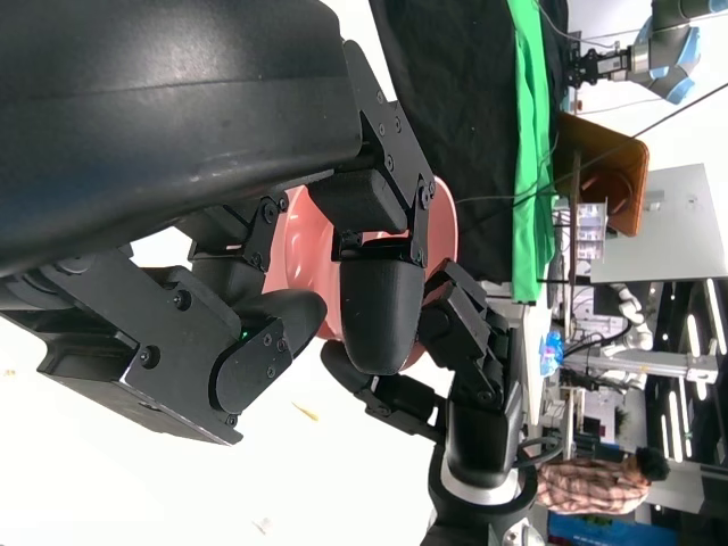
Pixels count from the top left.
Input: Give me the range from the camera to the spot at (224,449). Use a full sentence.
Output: In camera coordinates, the spot at (224,449) has a depth of 30.2 centimetres.
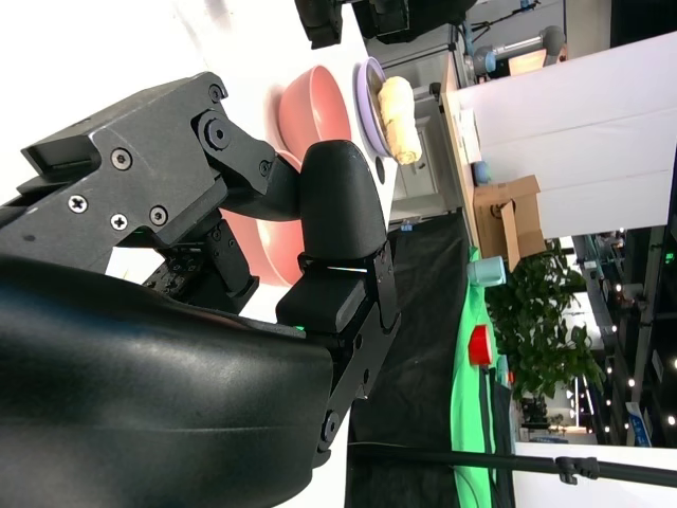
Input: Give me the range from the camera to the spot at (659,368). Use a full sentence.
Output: In camera coordinates, the spot at (659,368) has a depth of 462.8 centimetres.
